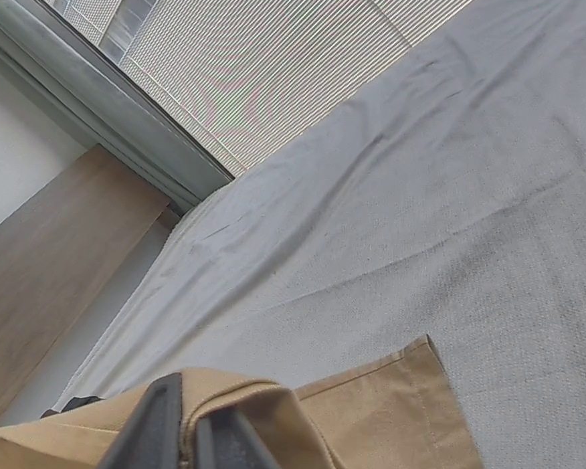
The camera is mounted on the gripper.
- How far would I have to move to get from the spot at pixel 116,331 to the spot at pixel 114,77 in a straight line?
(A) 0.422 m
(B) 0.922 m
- (B)
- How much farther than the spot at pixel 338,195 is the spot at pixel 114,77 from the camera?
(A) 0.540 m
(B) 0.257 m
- (A)
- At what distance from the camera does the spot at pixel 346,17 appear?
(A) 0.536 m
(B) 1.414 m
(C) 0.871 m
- (C)
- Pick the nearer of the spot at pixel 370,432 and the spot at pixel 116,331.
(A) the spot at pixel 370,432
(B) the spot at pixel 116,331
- (A)
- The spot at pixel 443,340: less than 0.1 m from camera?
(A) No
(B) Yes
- (A)
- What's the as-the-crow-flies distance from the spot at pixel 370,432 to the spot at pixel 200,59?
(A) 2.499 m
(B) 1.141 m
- (B)
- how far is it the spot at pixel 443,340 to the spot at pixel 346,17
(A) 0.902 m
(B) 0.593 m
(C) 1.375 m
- (A)
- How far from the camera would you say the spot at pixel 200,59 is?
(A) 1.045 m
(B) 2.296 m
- (A)
